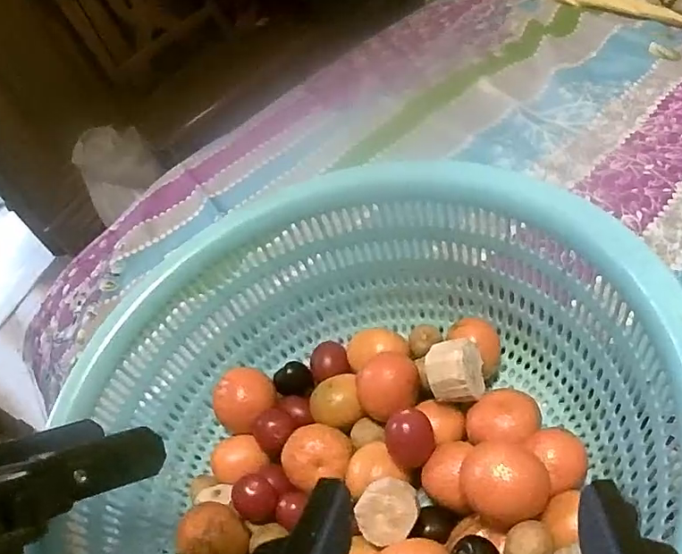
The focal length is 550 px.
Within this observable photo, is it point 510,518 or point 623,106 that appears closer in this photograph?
point 510,518

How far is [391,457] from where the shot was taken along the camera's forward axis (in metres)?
0.277

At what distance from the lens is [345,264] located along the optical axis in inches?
13.82

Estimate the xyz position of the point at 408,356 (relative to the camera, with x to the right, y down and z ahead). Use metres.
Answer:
(0.038, 0.045, 0.308)

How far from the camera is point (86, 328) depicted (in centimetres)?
50.2

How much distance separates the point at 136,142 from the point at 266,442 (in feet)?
3.943

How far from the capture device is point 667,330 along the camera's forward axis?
187mm

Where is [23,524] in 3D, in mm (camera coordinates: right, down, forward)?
(-95, 64, 126)

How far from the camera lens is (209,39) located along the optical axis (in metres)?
1.324

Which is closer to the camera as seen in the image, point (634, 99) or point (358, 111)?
point (634, 99)

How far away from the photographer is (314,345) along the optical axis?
0.370 meters

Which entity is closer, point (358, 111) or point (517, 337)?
point (517, 337)

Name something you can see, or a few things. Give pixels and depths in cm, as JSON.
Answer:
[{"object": "light-blue perforated basket", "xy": [375, 177], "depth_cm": 32.2}]

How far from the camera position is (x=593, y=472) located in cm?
23.5

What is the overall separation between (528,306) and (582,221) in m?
0.068

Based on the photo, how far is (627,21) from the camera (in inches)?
22.63

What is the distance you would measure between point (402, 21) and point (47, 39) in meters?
0.917

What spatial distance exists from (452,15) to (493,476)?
716 millimetres
